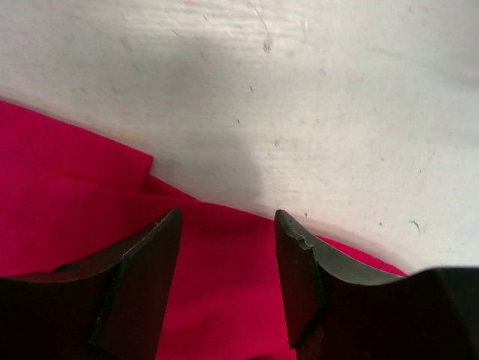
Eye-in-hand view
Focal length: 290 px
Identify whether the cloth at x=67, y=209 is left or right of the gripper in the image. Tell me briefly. left
